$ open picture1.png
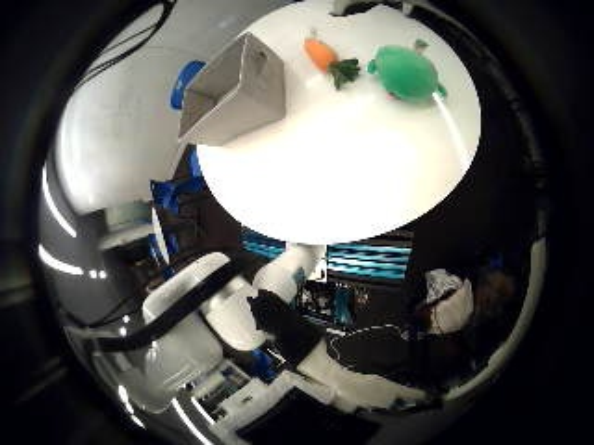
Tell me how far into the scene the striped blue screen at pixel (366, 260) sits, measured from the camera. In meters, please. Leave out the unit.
0.370
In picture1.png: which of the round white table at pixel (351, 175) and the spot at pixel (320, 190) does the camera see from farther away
spot at pixel (320, 190)
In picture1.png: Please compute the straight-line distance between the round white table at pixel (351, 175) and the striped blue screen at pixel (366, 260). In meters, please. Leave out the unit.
0.248
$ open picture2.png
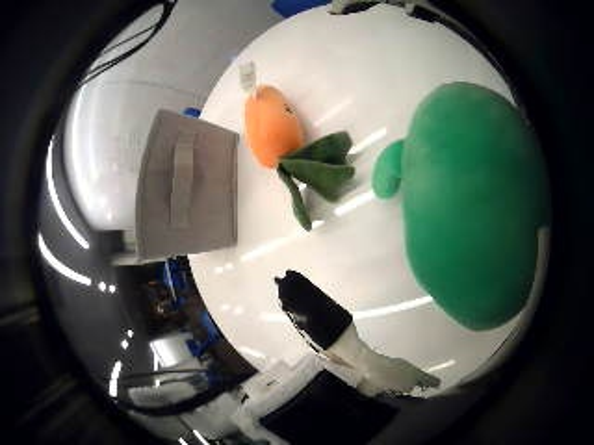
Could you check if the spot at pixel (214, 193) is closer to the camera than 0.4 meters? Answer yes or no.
Yes
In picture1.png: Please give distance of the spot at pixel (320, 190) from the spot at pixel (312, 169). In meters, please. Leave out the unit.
0.053
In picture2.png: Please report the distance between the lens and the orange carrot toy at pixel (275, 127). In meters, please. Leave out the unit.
0.108
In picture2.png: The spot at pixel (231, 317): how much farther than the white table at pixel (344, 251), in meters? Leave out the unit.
0.157
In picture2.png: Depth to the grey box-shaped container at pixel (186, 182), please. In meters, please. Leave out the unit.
0.154
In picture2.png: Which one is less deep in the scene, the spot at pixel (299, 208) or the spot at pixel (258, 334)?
spot at pixel (299, 208)
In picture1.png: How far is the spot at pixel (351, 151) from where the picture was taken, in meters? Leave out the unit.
0.268
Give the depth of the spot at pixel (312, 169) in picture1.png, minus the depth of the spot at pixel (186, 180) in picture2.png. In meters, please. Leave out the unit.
0.168
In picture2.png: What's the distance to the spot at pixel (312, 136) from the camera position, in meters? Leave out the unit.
0.146
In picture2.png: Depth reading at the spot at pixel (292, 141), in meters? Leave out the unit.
0.117
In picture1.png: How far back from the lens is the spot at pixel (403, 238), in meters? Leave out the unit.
0.319
